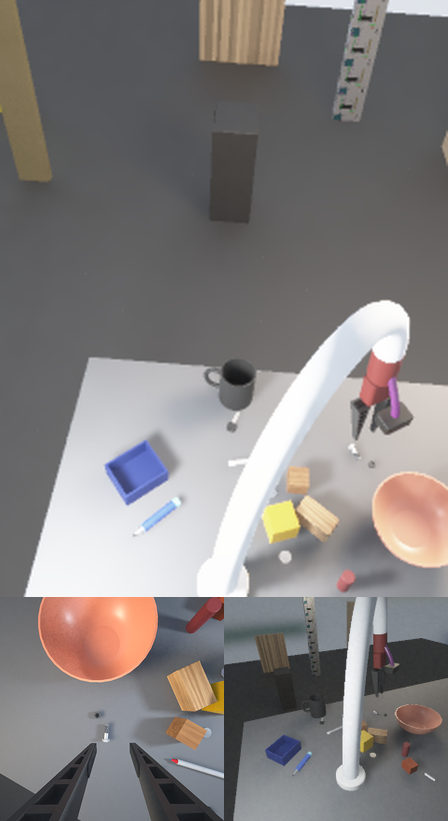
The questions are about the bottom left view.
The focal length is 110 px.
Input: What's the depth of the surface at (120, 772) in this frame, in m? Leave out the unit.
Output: 0.230
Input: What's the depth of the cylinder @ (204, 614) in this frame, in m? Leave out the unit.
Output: 0.176
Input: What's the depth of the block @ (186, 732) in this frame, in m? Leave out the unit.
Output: 0.187
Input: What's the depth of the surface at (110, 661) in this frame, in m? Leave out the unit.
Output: 0.220
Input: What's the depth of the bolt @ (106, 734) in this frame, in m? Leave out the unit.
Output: 0.219
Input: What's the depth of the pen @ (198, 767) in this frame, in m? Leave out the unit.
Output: 0.216
